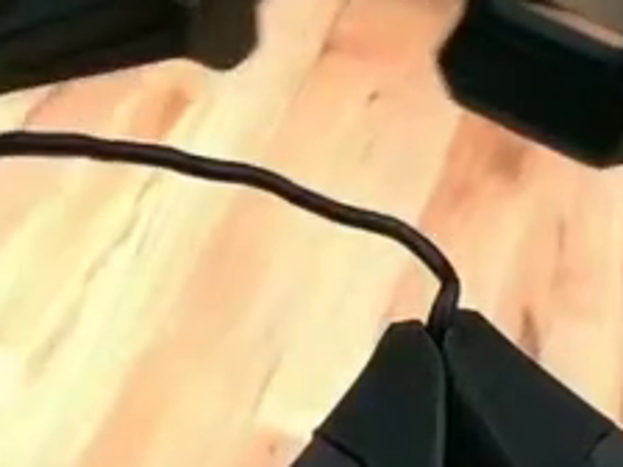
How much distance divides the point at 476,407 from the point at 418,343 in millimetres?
17

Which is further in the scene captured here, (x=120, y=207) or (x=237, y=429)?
(x=120, y=207)

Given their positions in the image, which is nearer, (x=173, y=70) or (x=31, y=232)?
(x=31, y=232)

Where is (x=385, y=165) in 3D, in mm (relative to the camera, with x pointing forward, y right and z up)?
(452, 37, 34)

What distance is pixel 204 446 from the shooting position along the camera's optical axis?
351 mm

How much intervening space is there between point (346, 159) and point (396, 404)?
378 mm

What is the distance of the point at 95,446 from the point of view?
35.3cm

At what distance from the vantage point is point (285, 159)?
45.5 cm

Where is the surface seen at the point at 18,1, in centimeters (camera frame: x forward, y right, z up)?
(10.8, -3.5, 2.8)

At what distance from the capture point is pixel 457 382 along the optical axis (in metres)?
0.086

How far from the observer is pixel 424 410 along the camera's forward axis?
0.079 m

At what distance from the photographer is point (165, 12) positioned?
12.4cm

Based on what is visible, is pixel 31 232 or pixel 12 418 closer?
pixel 12 418

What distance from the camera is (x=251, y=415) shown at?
0.359m

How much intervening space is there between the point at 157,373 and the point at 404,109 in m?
0.198

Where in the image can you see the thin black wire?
[168,165]

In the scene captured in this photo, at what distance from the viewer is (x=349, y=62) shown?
1.667ft

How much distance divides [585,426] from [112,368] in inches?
12.65
